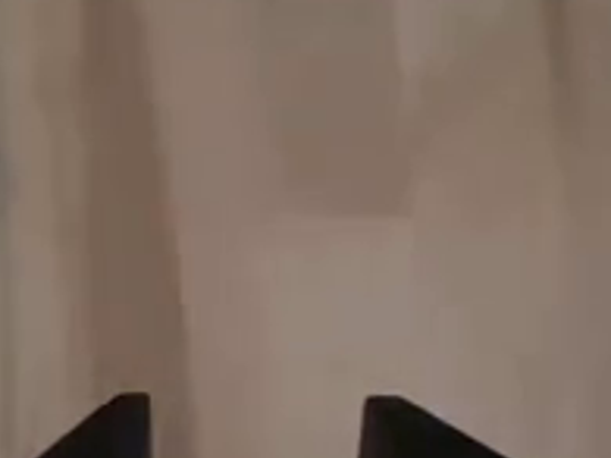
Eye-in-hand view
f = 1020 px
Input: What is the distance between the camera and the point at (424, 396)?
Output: 286 millimeters from the camera.
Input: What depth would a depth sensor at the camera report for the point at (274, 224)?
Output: 288 millimeters from the camera.
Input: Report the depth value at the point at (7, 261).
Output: Roughly 271 millimeters from the viewpoint.
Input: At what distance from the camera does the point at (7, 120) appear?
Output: About 280 millimeters.
